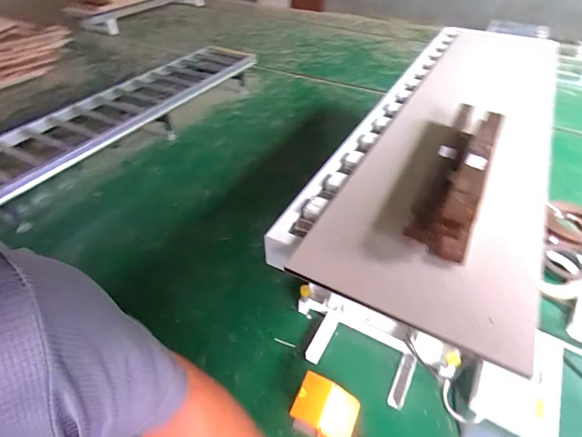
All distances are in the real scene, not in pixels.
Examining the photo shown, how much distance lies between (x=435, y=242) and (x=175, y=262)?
1.394 m

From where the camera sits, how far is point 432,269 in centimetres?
94.7

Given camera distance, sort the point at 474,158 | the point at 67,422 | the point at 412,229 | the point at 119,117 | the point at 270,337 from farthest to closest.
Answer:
the point at 119,117 > the point at 270,337 > the point at 474,158 > the point at 412,229 > the point at 67,422

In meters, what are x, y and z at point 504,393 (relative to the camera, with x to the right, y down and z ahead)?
(0.822, 0.673, 1.379)

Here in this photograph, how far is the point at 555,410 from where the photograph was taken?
129.6 cm

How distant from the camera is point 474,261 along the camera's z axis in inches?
37.71

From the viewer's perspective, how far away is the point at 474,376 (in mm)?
1431

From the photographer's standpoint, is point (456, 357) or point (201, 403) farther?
point (456, 357)

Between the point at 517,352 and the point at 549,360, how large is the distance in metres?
0.894

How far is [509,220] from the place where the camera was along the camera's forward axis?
1.210 meters

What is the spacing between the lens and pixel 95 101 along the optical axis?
2347 mm

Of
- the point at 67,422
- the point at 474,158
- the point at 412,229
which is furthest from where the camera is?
the point at 474,158

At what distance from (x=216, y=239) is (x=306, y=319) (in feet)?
2.301

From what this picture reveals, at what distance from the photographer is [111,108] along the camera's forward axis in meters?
2.378

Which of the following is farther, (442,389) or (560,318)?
(560,318)

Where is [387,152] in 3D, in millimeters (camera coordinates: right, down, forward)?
(366, -247, 1352)

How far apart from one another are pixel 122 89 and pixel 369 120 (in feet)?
5.879

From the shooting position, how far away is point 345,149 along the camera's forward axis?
140.4 cm

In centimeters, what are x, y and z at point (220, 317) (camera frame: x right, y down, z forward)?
(-33.2, 46.3, 168.6)

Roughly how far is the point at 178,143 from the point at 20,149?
2.997ft

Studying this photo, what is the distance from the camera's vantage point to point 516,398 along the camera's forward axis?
1356 mm

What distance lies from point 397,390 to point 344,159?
94.8 centimetres

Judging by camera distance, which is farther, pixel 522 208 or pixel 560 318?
pixel 560 318
